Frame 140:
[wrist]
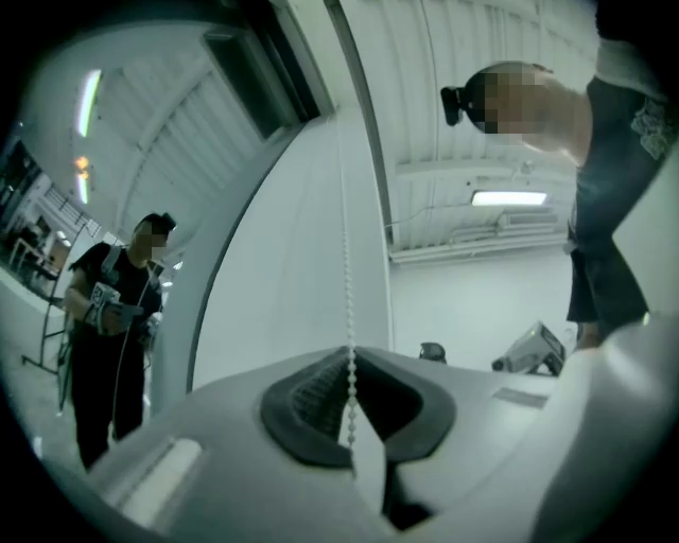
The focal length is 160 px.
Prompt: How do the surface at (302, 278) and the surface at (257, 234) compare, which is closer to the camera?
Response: The surface at (302, 278).

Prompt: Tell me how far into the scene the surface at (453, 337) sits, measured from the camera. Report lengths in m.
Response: 1.78 m.

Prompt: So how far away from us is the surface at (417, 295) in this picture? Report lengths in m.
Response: 2.19 m.

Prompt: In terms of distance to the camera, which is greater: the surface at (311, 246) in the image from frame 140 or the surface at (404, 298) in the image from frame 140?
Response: The surface at (404, 298) in the image from frame 140.

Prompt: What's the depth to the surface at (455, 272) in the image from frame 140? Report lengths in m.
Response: 2.15 m.

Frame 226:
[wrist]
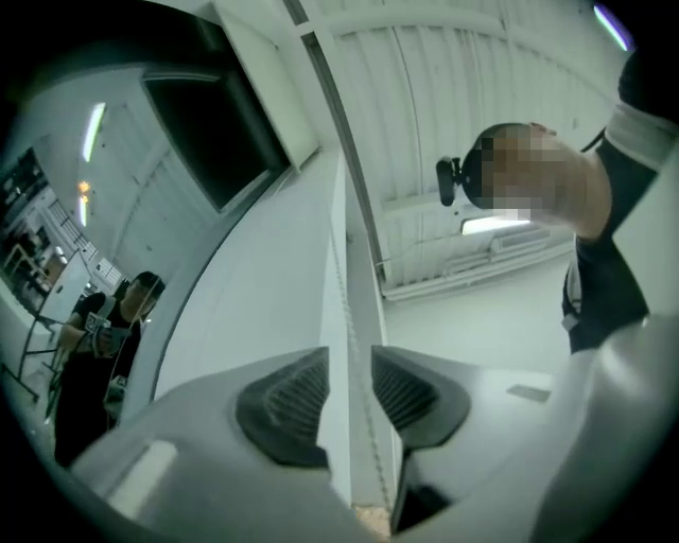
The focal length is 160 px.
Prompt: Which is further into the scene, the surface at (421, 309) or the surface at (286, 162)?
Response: The surface at (421, 309).

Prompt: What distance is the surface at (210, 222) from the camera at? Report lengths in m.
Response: 1.58 m.

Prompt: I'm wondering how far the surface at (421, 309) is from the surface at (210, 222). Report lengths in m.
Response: 3.10 m.

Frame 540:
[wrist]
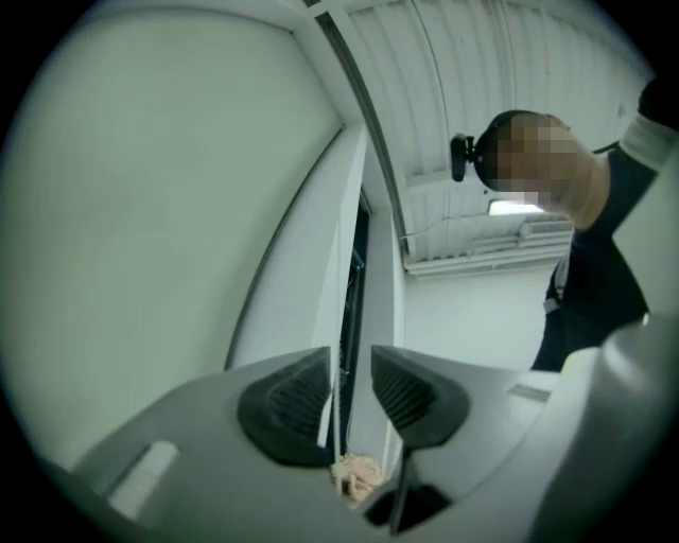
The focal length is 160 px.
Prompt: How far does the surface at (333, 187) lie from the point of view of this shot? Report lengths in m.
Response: 0.43 m.

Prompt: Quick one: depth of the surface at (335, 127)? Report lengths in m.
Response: 0.73 m.

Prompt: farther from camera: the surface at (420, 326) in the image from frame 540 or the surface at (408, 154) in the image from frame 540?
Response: The surface at (420, 326) in the image from frame 540.

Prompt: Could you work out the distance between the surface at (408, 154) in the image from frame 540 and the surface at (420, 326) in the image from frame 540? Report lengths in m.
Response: 2.05 m.

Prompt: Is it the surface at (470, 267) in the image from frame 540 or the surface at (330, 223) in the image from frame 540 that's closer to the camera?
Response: The surface at (330, 223) in the image from frame 540.

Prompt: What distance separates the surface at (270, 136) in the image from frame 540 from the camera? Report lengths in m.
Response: 0.34 m.

